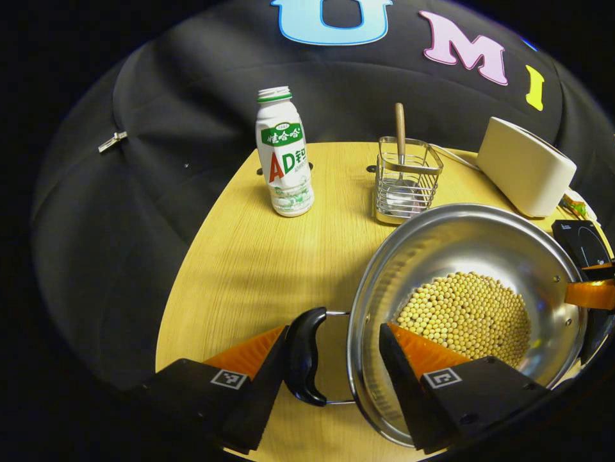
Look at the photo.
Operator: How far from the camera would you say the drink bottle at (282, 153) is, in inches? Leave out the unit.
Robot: 8.4
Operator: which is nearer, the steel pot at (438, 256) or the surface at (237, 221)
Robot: steel pot at (438, 256)
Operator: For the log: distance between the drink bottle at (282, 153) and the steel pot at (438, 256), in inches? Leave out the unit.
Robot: 8.4
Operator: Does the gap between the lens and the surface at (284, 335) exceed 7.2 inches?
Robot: no
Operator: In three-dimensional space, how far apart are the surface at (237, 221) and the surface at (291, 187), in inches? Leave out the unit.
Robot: 4.2
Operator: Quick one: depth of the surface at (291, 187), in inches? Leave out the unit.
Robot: 9.7
